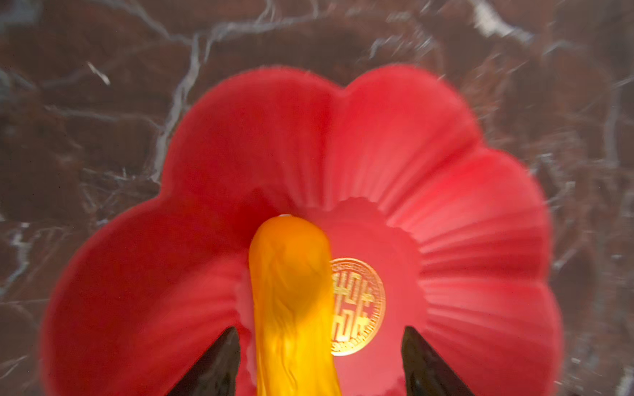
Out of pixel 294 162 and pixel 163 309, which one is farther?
pixel 294 162

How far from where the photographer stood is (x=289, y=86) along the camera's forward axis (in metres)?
0.109

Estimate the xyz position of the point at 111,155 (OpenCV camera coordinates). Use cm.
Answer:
(-10.9, -2.1, 13.1)

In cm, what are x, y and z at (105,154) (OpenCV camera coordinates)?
(-11.1, -2.1, 13.0)

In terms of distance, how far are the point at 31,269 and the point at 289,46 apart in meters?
0.178

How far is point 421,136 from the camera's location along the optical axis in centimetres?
13.5

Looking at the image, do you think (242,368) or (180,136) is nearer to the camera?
(180,136)

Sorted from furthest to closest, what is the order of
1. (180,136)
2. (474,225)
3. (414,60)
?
1. (414,60)
2. (474,225)
3. (180,136)

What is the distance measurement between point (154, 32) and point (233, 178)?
95 millimetres

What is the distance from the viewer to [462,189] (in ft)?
0.493

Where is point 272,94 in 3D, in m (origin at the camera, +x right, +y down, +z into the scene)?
(-0.019, -0.042, 0.108)

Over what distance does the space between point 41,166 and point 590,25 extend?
1.495ft

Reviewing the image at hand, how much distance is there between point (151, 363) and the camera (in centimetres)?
10.0

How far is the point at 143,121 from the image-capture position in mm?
135

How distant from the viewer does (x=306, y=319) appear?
11.2 cm

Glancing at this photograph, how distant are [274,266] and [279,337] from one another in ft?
0.098

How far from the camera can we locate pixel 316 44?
0.164 metres

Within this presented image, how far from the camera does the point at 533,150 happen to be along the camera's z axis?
219mm

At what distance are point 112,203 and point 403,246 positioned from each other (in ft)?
0.588

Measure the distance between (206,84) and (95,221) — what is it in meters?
0.090

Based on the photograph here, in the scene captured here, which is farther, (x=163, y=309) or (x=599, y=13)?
(x=599, y=13)

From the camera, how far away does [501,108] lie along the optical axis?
20.9 centimetres

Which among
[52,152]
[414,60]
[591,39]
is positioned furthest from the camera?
[591,39]
